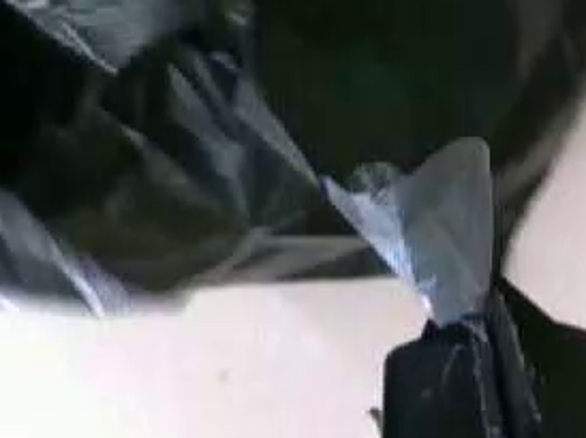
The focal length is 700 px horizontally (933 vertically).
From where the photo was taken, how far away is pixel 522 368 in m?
0.110

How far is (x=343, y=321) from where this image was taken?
1.490 ft

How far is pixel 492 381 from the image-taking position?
0.113m

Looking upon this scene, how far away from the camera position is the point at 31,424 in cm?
49.8

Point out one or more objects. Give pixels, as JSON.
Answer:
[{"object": "garbage bag", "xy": [433, 216]}]

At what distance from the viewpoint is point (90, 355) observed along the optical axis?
467mm

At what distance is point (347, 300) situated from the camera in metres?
0.445
